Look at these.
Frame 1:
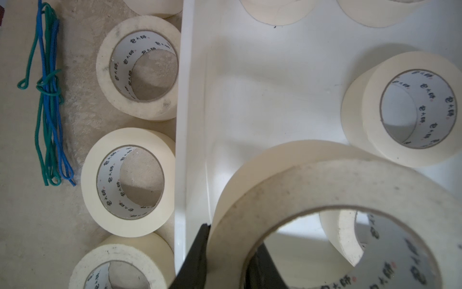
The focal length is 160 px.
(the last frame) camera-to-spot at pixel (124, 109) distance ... 7.3 in
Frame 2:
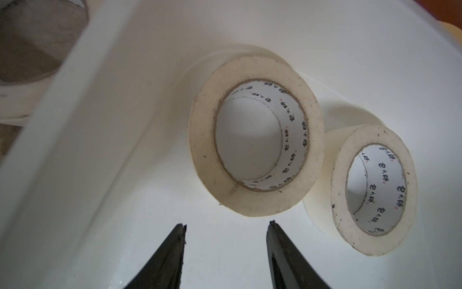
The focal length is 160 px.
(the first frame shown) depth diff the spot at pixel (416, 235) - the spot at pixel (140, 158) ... -6.4 in
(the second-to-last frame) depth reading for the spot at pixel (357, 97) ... 7.2 in
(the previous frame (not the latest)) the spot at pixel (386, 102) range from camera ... 8.2 in
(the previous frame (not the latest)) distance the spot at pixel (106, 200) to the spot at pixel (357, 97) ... 12.2 in
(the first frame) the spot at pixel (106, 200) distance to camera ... 7.5 in
